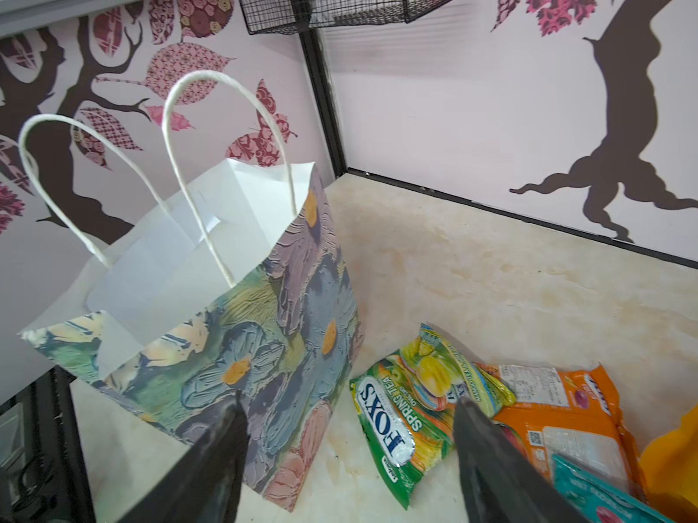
- Please determine how far apart the orange packet seen at column 562, row 408 and the spot at column 350, row 227 are.
- That's roughly 0.446 m.
- What's the depth of the spot at column 306, row 131 in this frame?
- The camera is 0.749 m from the spot at column 306, row 131.
- Need depth of the orange packet seen at column 562, row 408 from the camera.
- Somewhere near 0.299 m.
- How far are the spot at column 480, row 212 and the spot at column 45, row 385 from each other?
- Straight line: 0.838 m.
- The spot at column 586, row 380 and the spot at column 45, row 385: which is further from the camera?
- I'd go with the spot at column 45, row 385.
